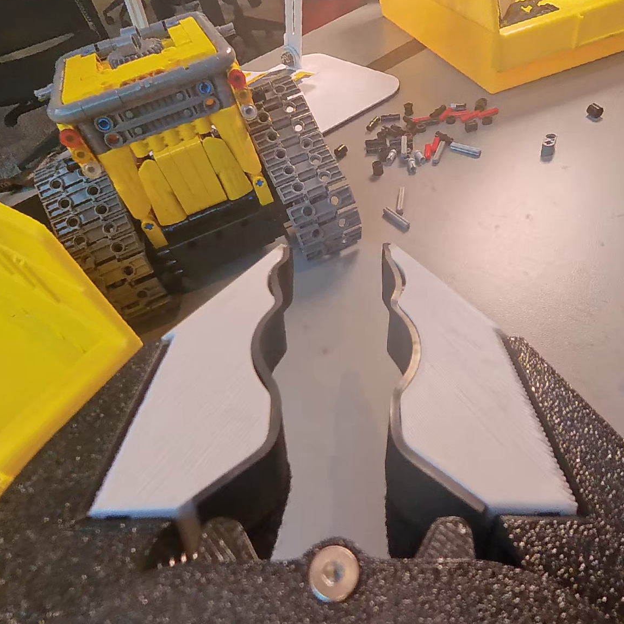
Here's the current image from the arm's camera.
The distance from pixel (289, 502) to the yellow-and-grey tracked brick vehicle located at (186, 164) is 17 centimeters.
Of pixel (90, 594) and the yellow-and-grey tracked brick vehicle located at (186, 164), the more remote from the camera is the yellow-and-grey tracked brick vehicle located at (186, 164).
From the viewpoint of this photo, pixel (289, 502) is 18 centimeters away.
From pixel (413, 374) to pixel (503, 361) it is 2 centimeters.
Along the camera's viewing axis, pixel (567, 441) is 7 centimeters out.
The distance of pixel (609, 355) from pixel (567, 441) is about 14 centimeters.
